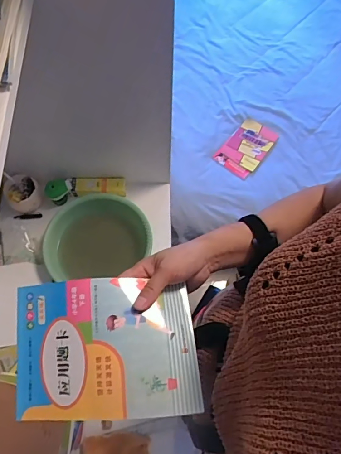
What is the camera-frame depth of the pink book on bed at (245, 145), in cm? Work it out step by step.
Edges: (262, 124), (228, 170)
Physical size across the view ≈ 25.3 cm
Size in the image = √((262 - 228)² + (170 - 124)²) = 57 px
Focal length ≈ 360 px
Distance from the camera = focal length × physical size / size in the image = 360 × 25.3 / 57 = 159.8 cm
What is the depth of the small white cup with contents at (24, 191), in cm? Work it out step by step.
Edges: (22, 174), (22, 213)
Physical size across the view ≈ 11.5 cm
Size in the image = 213 - 174 = 39 px
Distance from the camera = focal length × physical size / size in the image = 360 × 11.5 / 39 = 106.2 cm
